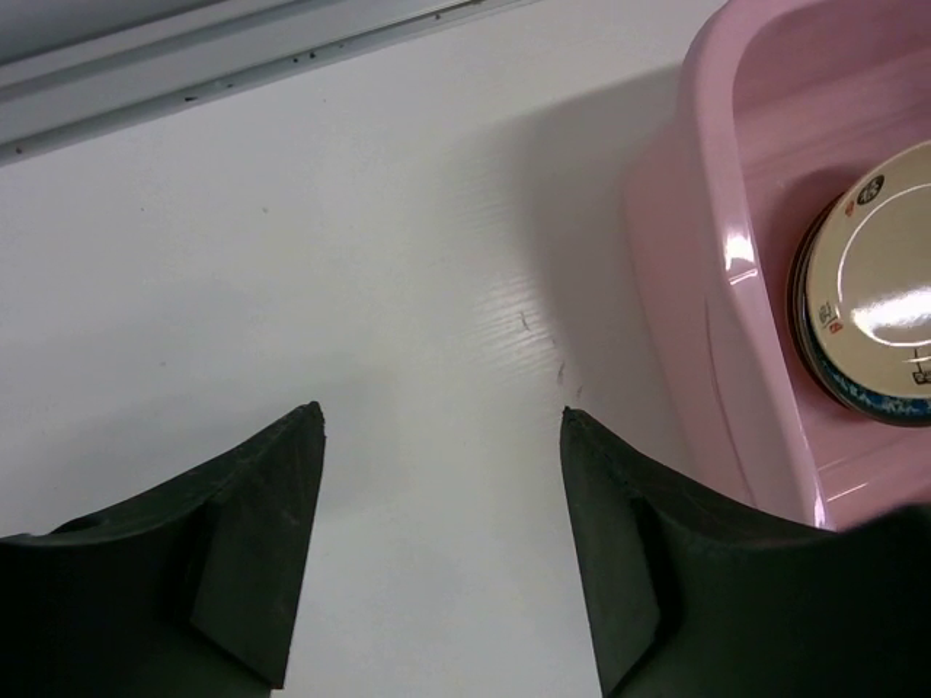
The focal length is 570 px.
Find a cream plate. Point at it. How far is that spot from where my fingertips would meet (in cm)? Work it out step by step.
Where the fingertips would meet: at (445, 420), depth ≈ 14.9 cm
Cream plate: at (867, 284), depth ≈ 33.7 cm
Forward = object depth − fingertip depth = 33.7 − 14.9 = 18.8 cm
Right of the fingertips ≈ 24.4 cm
Down from the fingertips ≈ -5.8 cm
Straight-line distance = √(forward² + right² + down²) = √(18.8² + 24.4² + (-5.8)²) = 31.3 cm
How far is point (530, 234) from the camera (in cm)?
34.2
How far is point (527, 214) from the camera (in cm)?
34.1
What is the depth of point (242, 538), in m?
0.093
